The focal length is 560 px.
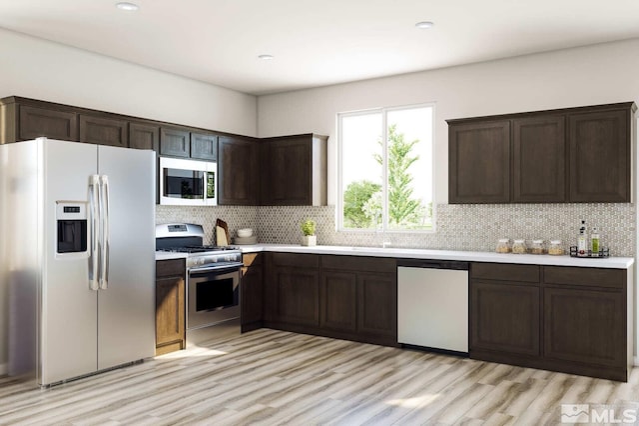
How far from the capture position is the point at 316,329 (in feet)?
19.3

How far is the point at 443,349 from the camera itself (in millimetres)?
5070

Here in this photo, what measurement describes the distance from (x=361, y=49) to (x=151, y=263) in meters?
2.68

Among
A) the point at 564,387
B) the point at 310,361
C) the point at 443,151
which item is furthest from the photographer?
the point at 443,151

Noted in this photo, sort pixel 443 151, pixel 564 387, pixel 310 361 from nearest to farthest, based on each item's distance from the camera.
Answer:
pixel 564 387 → pixel 310 361 → pixel 443 151

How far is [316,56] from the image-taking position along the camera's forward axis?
17.7ft

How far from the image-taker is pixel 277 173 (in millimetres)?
6723

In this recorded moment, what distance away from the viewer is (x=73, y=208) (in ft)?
14.1

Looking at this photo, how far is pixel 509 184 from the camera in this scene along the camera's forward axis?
5141 millimetres

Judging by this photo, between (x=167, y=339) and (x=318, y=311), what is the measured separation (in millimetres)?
1573

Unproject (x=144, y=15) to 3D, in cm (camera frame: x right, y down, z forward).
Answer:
(-133, -150, 428)

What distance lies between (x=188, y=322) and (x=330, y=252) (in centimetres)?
155

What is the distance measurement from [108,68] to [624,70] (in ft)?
15.5

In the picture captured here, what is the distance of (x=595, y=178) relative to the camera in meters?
4.74

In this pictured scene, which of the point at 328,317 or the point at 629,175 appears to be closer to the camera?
the point at 629,175

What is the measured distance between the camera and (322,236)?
21.8ft

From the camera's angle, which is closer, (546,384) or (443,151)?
(546,384)

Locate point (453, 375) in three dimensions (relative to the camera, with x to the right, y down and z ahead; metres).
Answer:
(1.06, 1.28, 4.44)

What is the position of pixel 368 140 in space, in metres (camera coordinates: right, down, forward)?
(0.56, -0.82, 6.41)

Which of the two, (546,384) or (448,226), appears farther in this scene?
(448,226)

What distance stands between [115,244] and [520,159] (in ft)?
11.7

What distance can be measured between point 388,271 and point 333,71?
2.18 metres

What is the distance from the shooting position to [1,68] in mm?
4645
